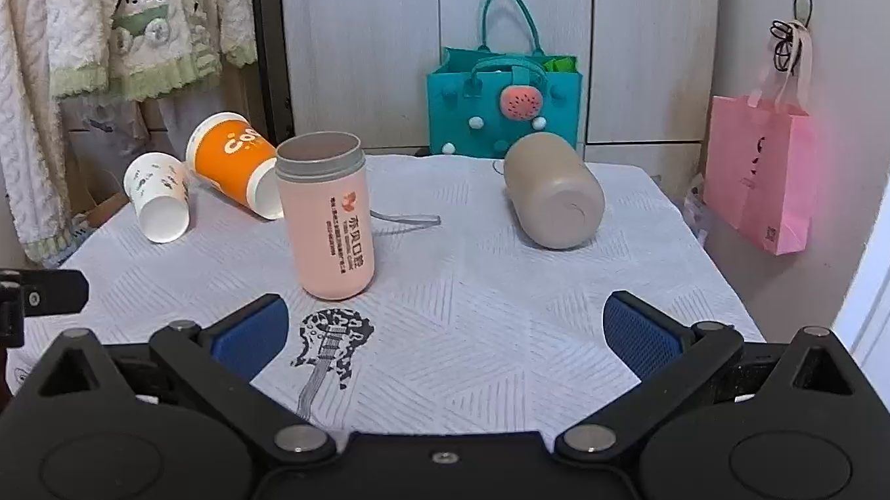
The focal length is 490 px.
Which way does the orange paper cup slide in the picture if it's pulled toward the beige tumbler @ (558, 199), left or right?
Right
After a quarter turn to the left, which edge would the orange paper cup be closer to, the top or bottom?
Bottom
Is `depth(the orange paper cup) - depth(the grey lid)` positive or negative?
Positive
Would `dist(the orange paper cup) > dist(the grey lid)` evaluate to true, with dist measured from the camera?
Yes
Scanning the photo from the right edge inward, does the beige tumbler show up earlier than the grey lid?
Yes
